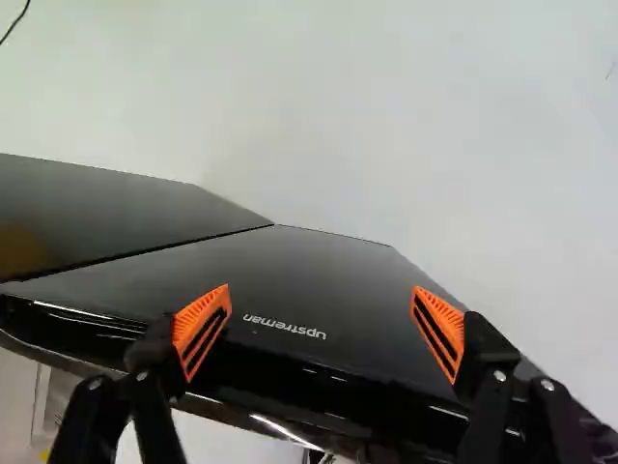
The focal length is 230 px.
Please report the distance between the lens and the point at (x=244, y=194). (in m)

About 0.943 meters.

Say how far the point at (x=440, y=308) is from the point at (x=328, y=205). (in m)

About 0.783 meters.

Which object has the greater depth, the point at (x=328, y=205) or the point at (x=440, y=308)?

The point at (x=328, y=205).

